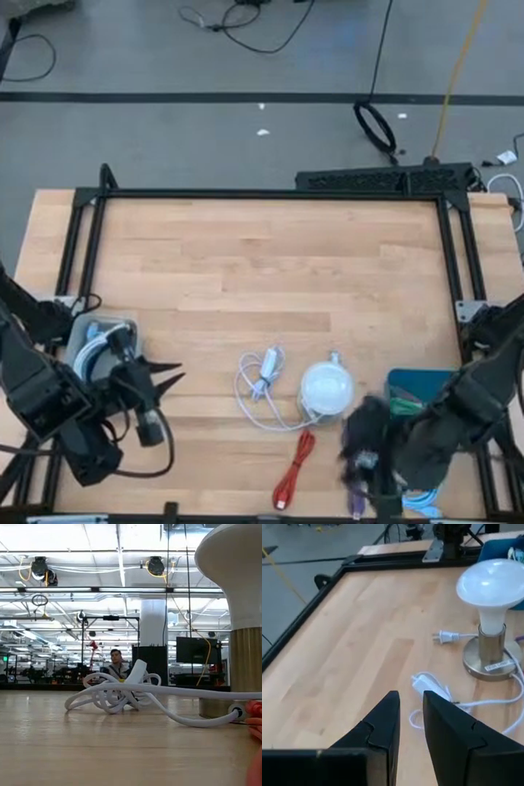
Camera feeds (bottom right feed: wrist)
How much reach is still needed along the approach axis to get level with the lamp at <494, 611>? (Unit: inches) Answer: 8.3 inches
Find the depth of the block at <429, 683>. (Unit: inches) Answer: 14.5 inches
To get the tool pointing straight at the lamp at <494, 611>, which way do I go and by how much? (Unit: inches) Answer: right 5.0 inches, up 0.3 inches
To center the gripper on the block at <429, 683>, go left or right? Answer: right
